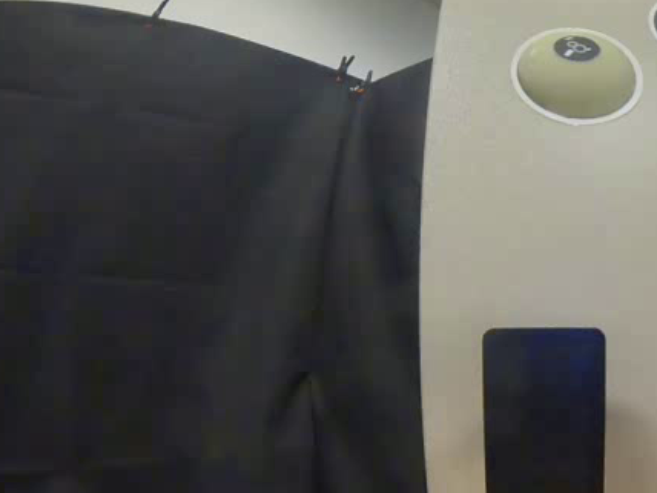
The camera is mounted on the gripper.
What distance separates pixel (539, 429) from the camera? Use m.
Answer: 0.107m.
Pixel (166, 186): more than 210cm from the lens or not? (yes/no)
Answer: no
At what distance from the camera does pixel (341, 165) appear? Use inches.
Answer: It's about 44.1in away.
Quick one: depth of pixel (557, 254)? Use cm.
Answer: Close to 14.2cm.
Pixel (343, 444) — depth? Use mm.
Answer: 922mm, roughly.
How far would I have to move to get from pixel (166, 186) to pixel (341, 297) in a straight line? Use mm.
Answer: I'd say 437mm.
